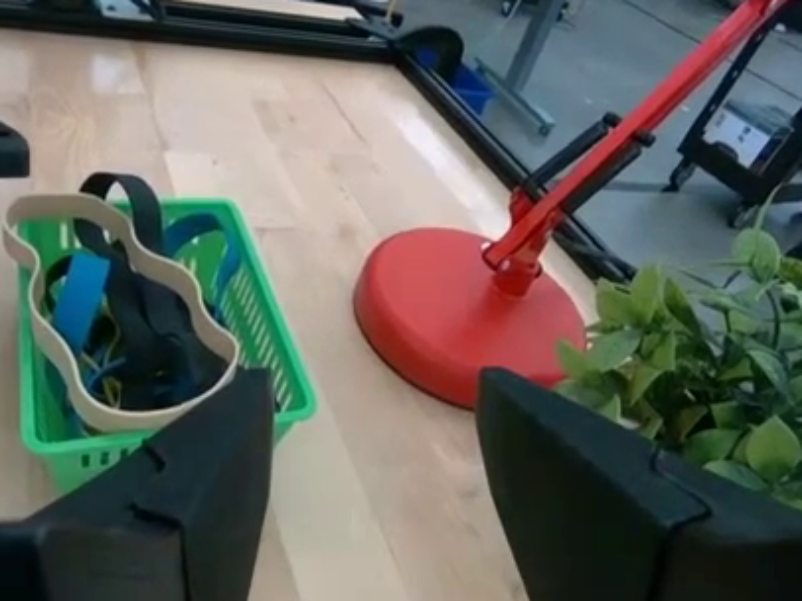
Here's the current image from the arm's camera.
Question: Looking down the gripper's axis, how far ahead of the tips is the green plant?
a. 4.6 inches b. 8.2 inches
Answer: a. 4.6 inches

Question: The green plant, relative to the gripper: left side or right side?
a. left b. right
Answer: b. right

